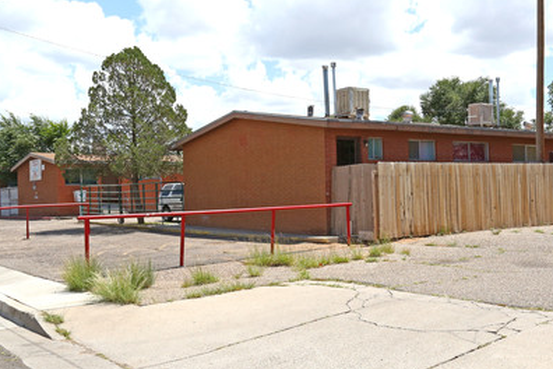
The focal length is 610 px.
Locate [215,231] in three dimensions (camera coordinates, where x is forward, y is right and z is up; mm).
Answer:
(21186, -2016, -1580)

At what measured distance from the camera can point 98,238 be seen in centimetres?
2088

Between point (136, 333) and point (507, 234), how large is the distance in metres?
11.1

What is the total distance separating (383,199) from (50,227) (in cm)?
1760

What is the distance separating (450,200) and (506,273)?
687 cm

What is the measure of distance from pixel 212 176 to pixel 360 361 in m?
18.3

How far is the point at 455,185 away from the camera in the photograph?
16.2 meters

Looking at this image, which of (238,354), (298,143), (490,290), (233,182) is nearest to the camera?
(238,354)

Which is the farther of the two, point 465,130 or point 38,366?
point 465,130

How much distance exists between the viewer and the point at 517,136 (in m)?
22.5

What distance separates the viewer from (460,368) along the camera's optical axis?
5106 millimetres

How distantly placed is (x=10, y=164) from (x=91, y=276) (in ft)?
144

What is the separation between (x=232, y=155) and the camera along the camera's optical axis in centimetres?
2198

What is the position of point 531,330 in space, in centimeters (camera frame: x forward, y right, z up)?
(586, 252, -145)

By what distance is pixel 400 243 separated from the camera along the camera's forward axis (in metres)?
14.5

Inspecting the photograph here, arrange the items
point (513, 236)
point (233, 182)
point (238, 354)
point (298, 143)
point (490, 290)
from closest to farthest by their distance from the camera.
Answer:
point (238, 354), point (490, 290), point (513, 236), point (298, 143), point (233, 182)

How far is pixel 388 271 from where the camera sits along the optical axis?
1016 centimetres

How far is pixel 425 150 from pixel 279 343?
1493cm

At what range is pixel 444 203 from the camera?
52.3 ft

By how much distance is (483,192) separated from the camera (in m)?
16.6

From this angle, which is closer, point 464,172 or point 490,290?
point 490,290

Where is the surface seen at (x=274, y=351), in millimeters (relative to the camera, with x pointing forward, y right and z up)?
(6208, -12, -1667)

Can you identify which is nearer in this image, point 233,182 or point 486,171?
point 486,171
